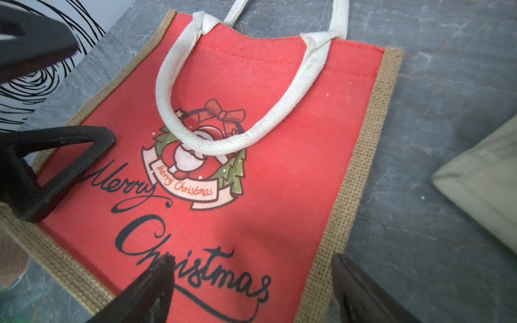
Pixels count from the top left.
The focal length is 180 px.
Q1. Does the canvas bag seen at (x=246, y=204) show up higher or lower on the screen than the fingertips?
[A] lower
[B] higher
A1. [B] higher

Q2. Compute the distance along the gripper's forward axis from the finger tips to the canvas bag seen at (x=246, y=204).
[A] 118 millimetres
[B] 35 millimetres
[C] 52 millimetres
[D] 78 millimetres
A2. [C] 52 millimetres

